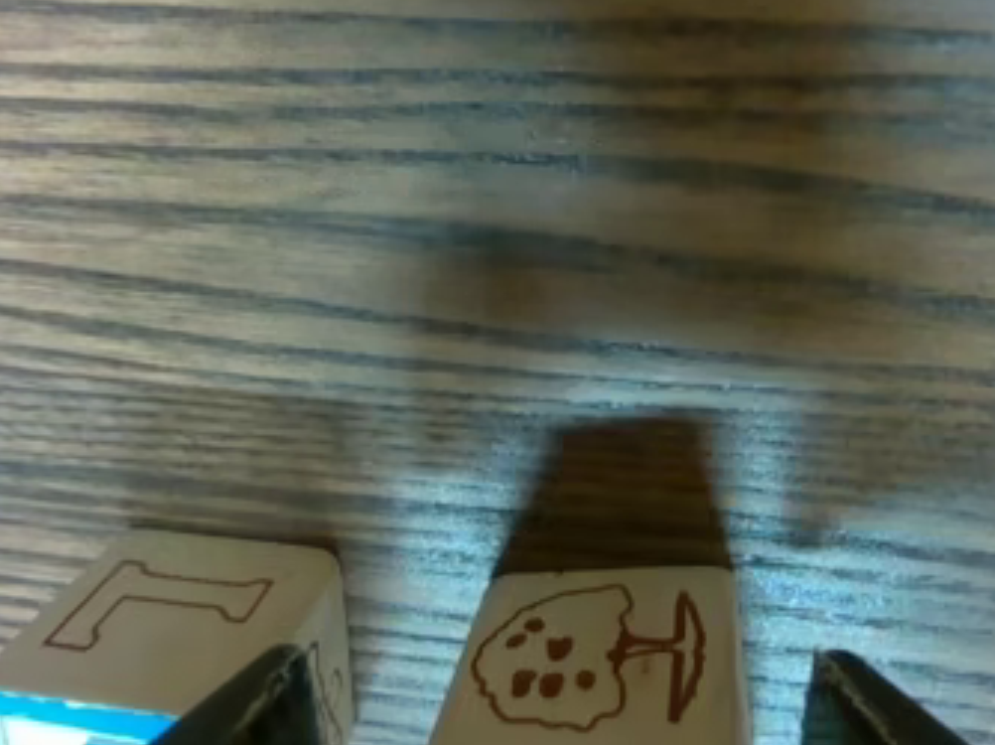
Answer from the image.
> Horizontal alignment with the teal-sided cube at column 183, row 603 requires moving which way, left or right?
Left.
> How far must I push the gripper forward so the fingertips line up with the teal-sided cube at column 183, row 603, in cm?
1.5 centimeters.
